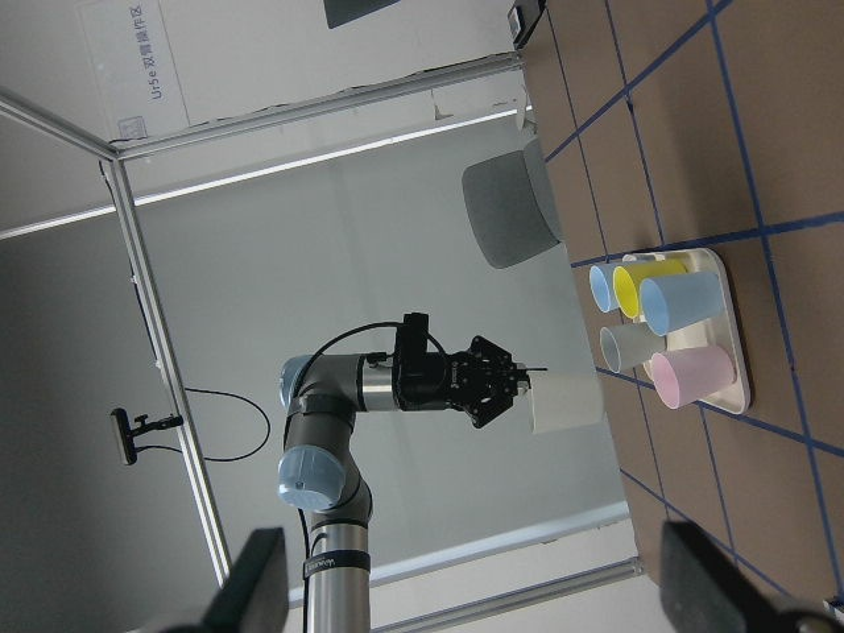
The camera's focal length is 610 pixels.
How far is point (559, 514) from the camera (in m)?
2.350
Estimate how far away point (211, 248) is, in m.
2.368
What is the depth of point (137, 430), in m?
1.276
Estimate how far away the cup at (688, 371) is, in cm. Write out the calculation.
Physical size ≈ 9.8 cm
Edge pixels: (654, 385), (728, 356)
Size in pixels = √((728 − 654)² + (385 − 356)²) = 79 px
Depth = focal length × physical size ÷ size in pixels = 610 × 9.8 ÷ 79 = 75.7 cm
